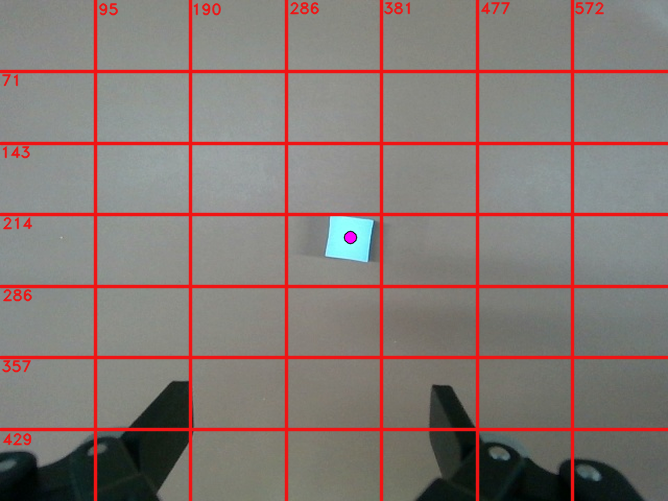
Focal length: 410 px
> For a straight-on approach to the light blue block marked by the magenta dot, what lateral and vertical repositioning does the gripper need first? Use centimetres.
right: 3; up: 5
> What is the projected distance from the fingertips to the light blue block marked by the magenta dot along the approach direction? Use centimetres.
41
